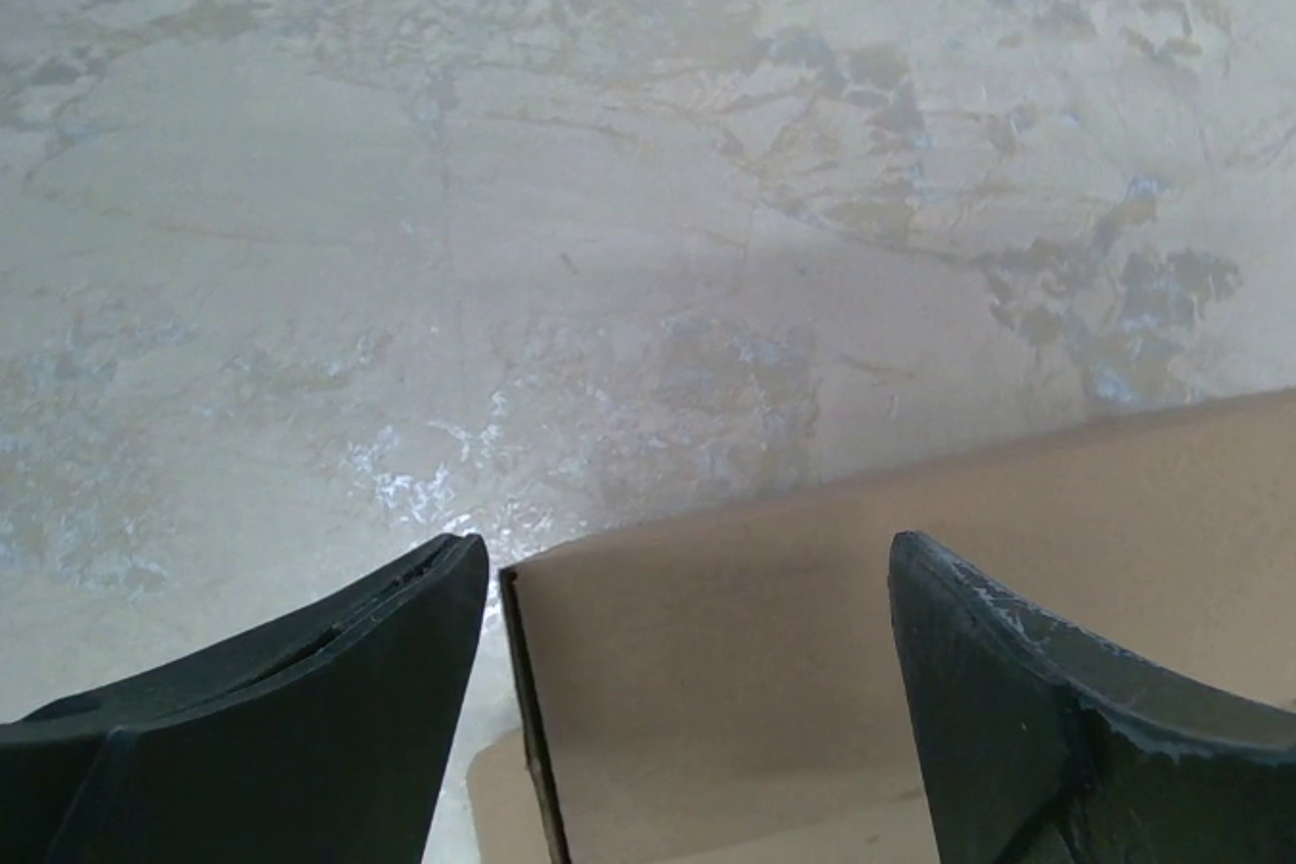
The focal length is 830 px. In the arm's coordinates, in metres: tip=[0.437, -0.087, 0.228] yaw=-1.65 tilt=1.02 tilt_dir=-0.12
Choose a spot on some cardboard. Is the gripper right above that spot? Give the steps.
Cardboard: pixel (1275, 537)
Where the gripper would land: (684, 551)
Error right in the image ≈ 0.125 m
Error up in the image ≈ 0.004 m
Image right, in the arm's axes = (cos(yaw), sin(yaw)) = (cos(-1.65), sin(-1.65)) = (-0.079, -0.997)
Image up, in the arm's axes = (-sin(yaw), cos(yaw)) = (0.997, -0.079)
Move = error right × image right + error up × image up = 0.125 × (-0.079, -0.997) + 0.004 × (0.997, -0.079) = (-0.006, -0.125) m
Goal = tip + move = (0.437, -0.087) + (-0.006, -0.125) = (0.431, -0.212) m
Distance to move = √((-0.006)² + (-0.125)²) = 0.125 m
Lined up (within 0.02 m)? 0.125 ≥ 0.02, so no
